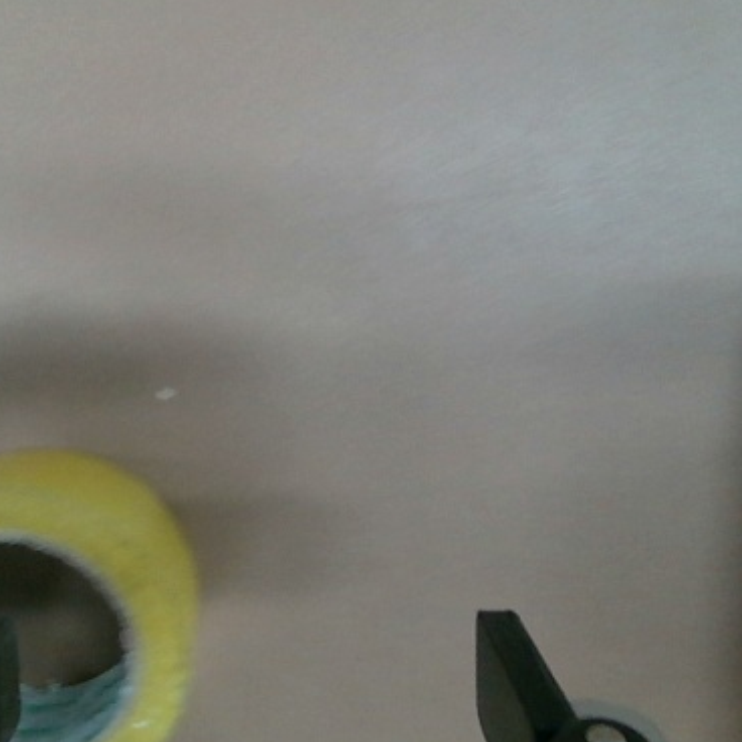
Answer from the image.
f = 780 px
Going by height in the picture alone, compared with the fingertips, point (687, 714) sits lower.
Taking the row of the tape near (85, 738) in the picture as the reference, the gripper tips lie above it.
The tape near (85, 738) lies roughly 4.9 in from the fingertips.
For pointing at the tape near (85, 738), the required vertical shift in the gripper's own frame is down.
